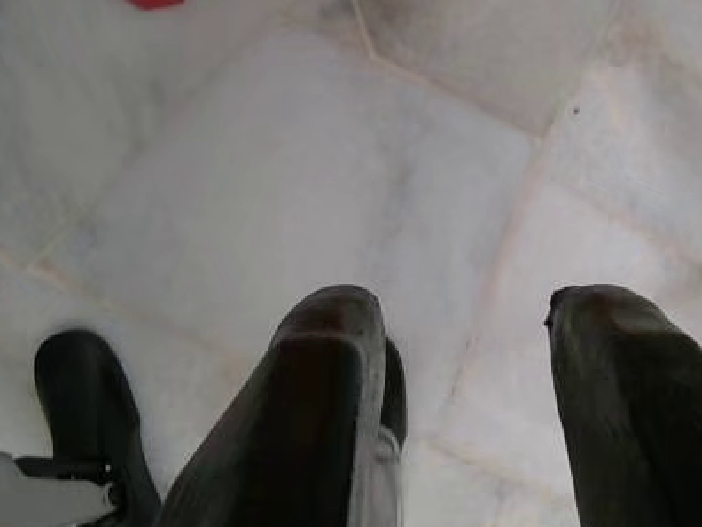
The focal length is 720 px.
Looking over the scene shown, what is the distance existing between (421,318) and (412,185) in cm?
11.7

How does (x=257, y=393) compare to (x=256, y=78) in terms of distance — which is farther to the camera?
(x=256, y=78)

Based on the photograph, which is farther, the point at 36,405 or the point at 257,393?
the point at 36,405

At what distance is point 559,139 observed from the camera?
24.32 inches

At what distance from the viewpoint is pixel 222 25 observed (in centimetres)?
63.1

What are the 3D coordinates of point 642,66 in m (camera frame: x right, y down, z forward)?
(0.260, -0.176, 0.612)

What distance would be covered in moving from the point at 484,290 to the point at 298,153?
0.201 meters

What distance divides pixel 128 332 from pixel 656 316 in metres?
0.610

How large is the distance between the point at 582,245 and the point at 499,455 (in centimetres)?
20.0

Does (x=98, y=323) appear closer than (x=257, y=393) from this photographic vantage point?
No

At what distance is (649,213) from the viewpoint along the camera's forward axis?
613 mm

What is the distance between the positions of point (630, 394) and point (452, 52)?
592 mm

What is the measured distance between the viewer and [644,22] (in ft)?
2.004

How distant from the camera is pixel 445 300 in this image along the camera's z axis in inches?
24.68

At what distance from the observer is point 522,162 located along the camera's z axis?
62.0 cm

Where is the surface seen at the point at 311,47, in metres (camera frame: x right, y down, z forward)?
(-0.033, -0.187, 0.627)

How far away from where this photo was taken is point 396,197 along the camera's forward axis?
627mm

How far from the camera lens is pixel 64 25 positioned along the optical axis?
0.640 m

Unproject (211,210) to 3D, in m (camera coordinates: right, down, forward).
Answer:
(-0.118, -0.046, 0.636)

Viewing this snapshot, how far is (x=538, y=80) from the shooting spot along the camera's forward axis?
2.026 ft

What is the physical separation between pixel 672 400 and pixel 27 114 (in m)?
0.670
